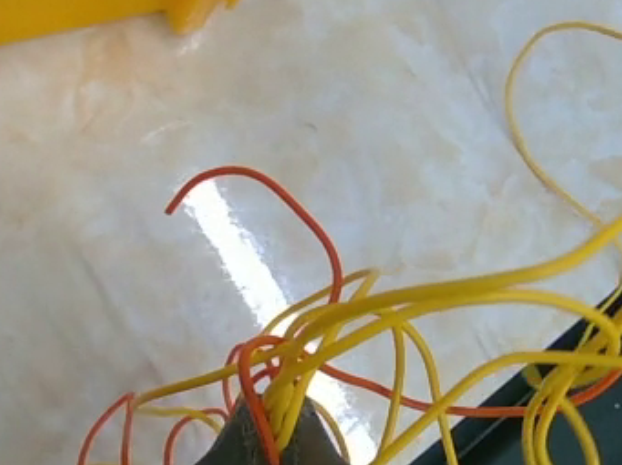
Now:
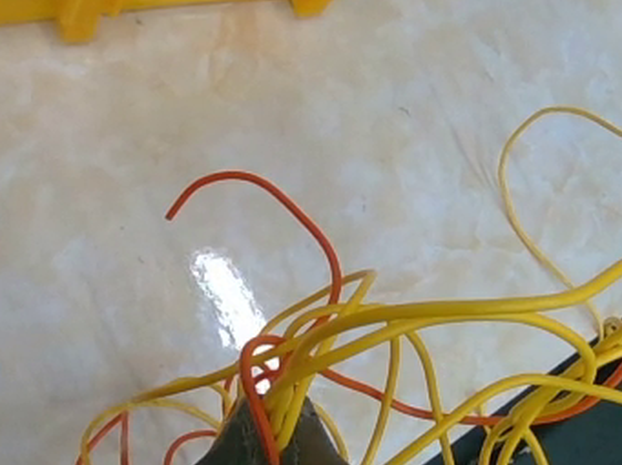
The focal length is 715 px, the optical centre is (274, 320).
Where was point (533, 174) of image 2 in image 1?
[466, 179]
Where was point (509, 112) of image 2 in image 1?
[436, 111]
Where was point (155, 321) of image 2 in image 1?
[34, 405]
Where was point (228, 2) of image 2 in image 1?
[93, 26]
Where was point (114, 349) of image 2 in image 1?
out of view
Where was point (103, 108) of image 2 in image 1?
out of view
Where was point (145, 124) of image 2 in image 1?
[3, 184]
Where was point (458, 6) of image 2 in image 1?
out of view
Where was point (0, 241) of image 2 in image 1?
out of view
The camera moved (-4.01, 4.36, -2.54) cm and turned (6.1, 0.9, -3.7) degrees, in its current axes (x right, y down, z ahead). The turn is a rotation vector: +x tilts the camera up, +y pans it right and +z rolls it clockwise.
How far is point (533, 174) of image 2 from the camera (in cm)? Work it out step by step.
Match in image 1: (466, 179)
Lens distortion: small
Without the rotation = (466, 179) rotated by (-6.1, -0.9, 3.7) degrees = (457, 269)
Shift in y = 269 − 174 = 95 px
Pixels from centre = 269 − 320 = -51 px
Depth = (focal length × move down − pixels from centre × move ahead) ÷ shift = (715 × 4.36 − (-51) × (-2.54)) ÷ 95 = (3117.4 − 129.54) ÷ 95 = 2987.86 ÷ 95 = 31.5 cm
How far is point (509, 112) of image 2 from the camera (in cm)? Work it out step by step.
Match in image 1: (436, 111)
Lens distortion: small
Without the rotation = (436, 111) rotated by (-6.1, -0.9, 3.7) degrees = (431, 202)
Shift in y = 202 − 112 = 90 px
Pixels from centre = 202 − 320 = -118 px
Depth = (focal length × move down − pixels from centre × move ahead) ÷ shift = (715 × 4.36 − (-118) × (-2.54)) ÷ 90 = (3117.4 − 299.72) ÷ 90 = 2817.68 ÷ 90 = 31.3 cm
